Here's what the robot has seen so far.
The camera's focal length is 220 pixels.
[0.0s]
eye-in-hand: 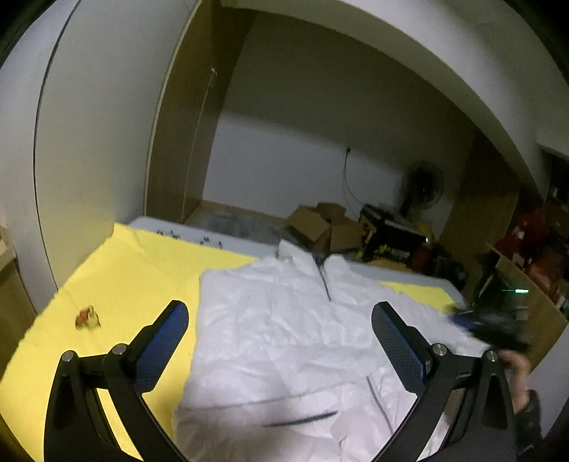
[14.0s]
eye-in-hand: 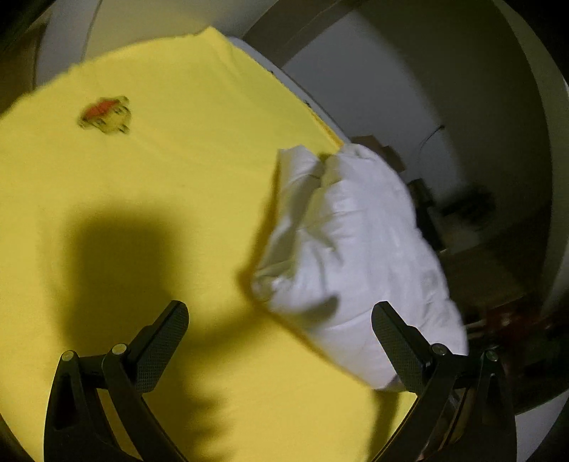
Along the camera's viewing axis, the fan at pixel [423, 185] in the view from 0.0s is 179.9 centimeters out.
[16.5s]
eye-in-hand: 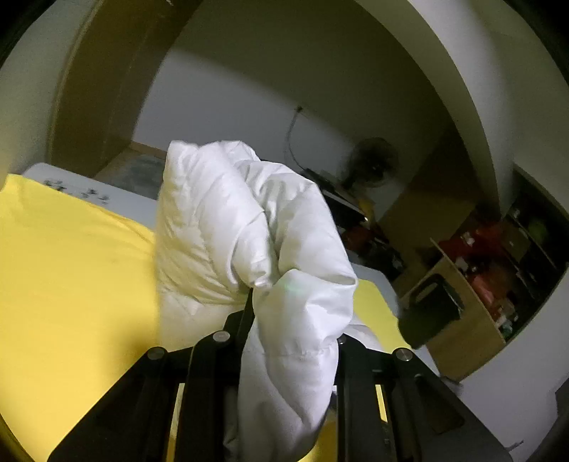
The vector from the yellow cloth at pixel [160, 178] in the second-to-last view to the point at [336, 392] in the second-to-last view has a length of 28.2 centimeters.
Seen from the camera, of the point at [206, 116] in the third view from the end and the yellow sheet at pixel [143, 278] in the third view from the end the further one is the point at [206, 116] in the third view from the end.
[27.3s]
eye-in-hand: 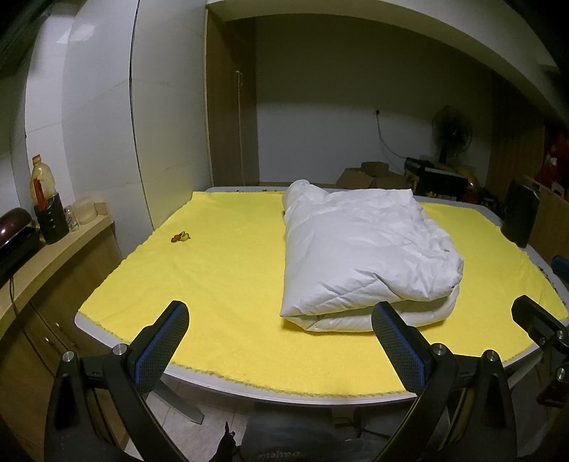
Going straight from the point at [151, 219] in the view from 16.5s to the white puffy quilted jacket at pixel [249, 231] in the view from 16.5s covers 46.4 centimeters.
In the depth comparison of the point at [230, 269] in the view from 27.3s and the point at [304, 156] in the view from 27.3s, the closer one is the point at [230, 269] in the view from 27.3s.
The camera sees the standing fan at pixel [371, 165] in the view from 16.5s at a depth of 184.7 centimeters.
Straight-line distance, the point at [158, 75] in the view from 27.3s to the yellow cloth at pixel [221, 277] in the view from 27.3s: 80.1 centimeters.
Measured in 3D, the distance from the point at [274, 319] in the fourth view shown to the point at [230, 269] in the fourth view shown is 16.8 centimeters.
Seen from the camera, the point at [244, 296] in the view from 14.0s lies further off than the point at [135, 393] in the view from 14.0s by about 15.0 centimeters.
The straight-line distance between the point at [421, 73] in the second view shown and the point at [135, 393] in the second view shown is 219.9 centimeters.
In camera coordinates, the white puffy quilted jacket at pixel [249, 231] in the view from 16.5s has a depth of 11.2 centimeters.
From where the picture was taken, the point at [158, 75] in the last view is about 57.4 centimeters away.
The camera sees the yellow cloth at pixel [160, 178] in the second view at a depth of 17.8 centimeters.
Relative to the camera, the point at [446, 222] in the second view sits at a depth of 186.5 centimeters.
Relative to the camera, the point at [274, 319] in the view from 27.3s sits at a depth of 35.1 centimeters.
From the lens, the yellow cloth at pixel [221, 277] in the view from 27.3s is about 44.8 centimeters away.
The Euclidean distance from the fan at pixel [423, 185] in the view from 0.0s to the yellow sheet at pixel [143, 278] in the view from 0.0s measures 226.7 centimeters.
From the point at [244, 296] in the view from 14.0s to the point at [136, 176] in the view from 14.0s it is 14.8 centimeters.
